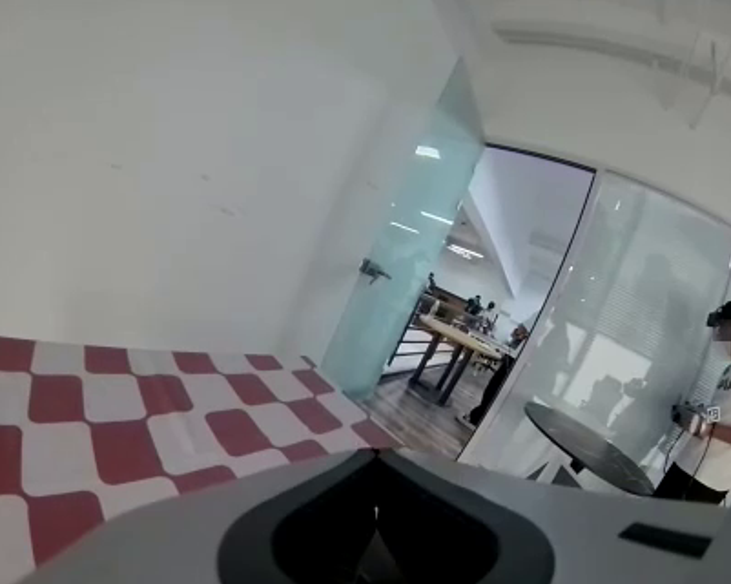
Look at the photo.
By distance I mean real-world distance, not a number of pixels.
**Question:** Distance between pixel (485, 227) and pixel (480, 318) please
**Answer:** Approx. 3 ft

**Question:** Can you tell how far pixel (391, 77) is from the camera?
**Answer:** Approx. 4 ft

**Question:** Depth estimate for pixel (480, 318), please.
**Answer:** Approx. 9 ft

**Question:** Camera-to-pixel (485, 227) range?
**Answer:** Approx. 8 ft

**Question:** What depth would a depth sensor at the camera report for pixel (414, 192)?
**Answer:** Approx. 5 ft

**Question:** Guess how far pixel (431, 188) is from the lens.
**Answer:** Approx. 6 ft

**Question:** Please tell me the depth of pixel (261, 276) as seen from the camera.
**Answer:** Approx. 4 ft

**Question:** Is pixel (299, 380) nearer than 3 ft to the camera or not? Reply YES or NO.
**Answer:** YES

